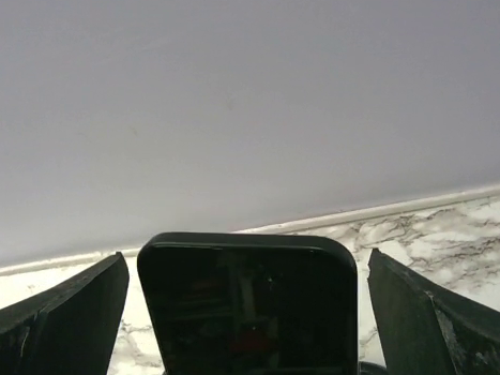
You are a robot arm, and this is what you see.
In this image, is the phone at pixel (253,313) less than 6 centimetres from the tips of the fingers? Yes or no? yes
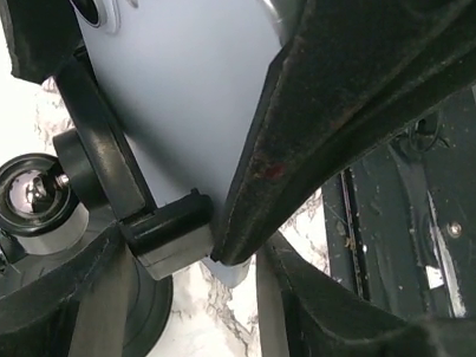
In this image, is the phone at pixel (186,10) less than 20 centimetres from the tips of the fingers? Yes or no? yes
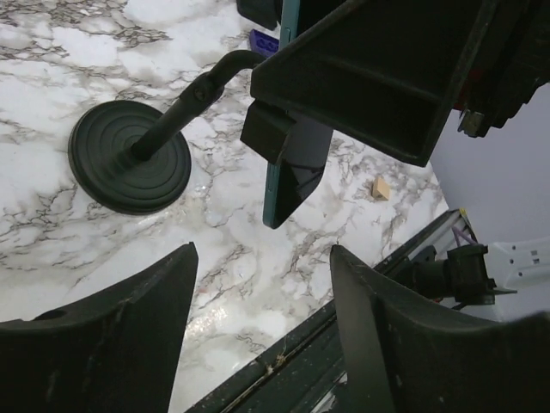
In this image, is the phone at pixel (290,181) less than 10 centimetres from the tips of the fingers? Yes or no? yes
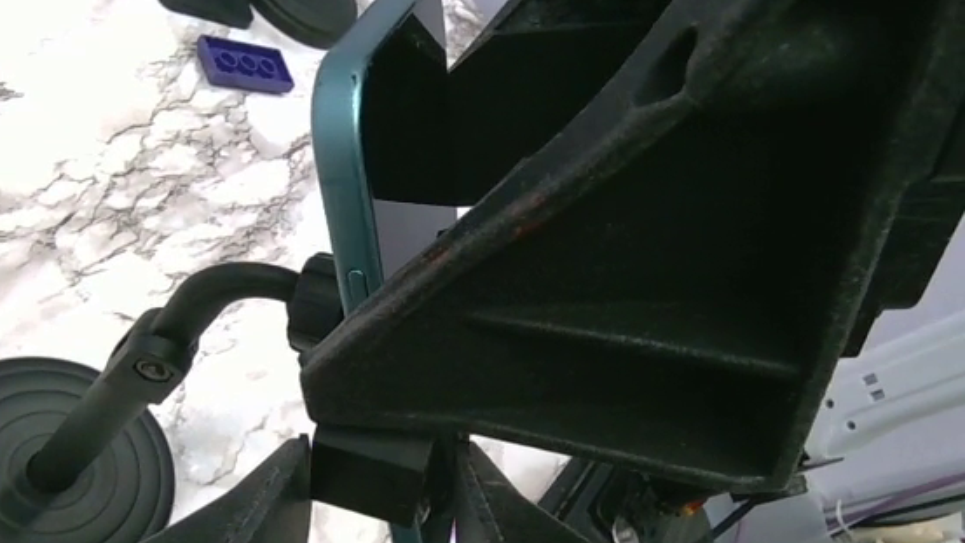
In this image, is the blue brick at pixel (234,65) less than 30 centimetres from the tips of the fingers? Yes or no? no
